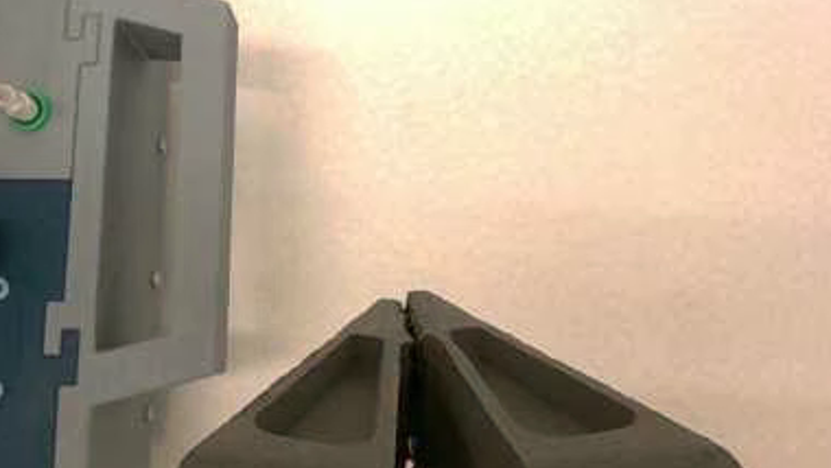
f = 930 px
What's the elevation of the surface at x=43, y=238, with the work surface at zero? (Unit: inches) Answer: 3.4 inches
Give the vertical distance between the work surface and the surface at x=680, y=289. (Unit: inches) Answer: 0.0 inches
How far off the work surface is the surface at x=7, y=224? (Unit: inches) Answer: 3.4 inches
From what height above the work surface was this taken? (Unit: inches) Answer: 14.3 inches
